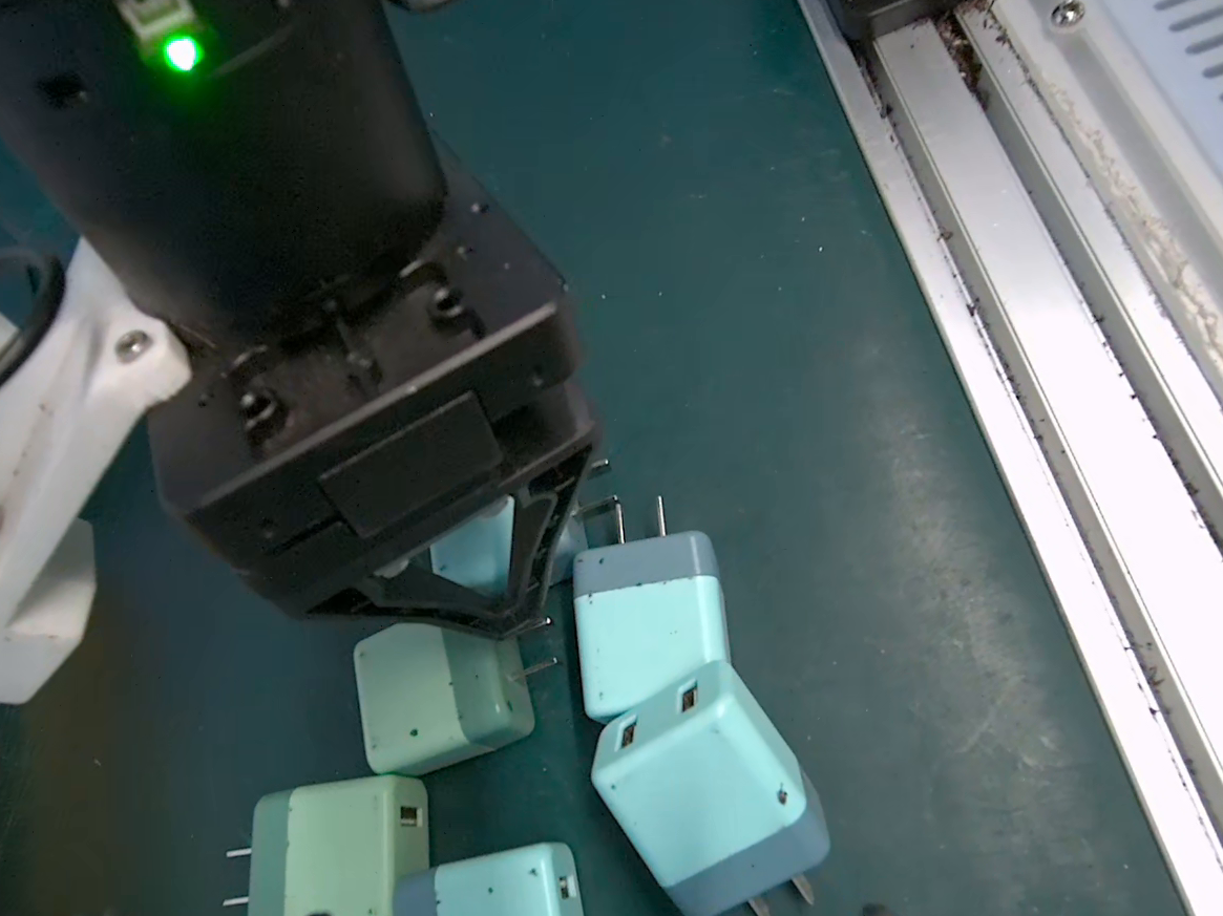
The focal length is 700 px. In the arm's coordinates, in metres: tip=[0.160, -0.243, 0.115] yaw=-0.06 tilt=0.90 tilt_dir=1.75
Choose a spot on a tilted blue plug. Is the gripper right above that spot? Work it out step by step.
Tilted blue plug: at (702, 784)
Spot straight below the gripper: (692, 867)
Offset right in the picture ≈ 0.004 m
Offset up in the picture ≈ 0.016 m
Picture right, in the arm's axes = (cos(yaw), sin(yaw)) = (cos(-0.06), sin(-0.06)) = (0.998, -0.060)
Picture up, in the arm's axes = (-sin(yaw), cos(yaw)) = (0.060, 0.998)
Move = offset right × picture right + offset up × picture up = 0.004 × (0.998, -0.060) + 0.016 × (0.060, 0.998) = (0.005, 0.016) m
New position = tip + move = (0.160, -0.243) + (0.005, 0.016) = (0.165, -0.227) m
Distance to move = √(0.005² + 0.016²) = 0.017 m
Lined up (within 0.02 m)? 0.017 < 0.02, so yes
